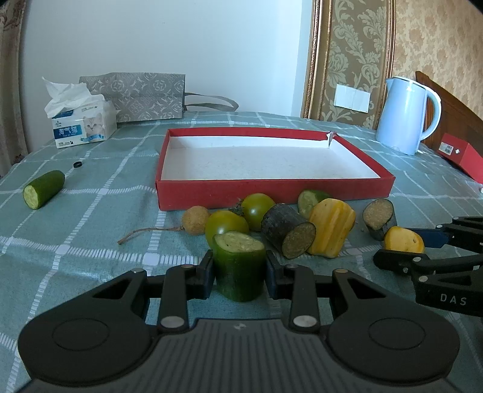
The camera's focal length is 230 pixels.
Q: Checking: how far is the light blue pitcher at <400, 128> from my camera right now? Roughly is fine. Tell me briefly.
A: 53 cm, roughly.
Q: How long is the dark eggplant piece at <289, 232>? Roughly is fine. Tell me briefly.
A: Around 5 cm long.
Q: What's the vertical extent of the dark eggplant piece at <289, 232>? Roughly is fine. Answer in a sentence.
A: I'd say 3 cm.
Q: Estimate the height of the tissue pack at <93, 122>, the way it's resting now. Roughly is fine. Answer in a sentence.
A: It stands 7 cm high.
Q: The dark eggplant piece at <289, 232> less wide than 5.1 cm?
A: yes
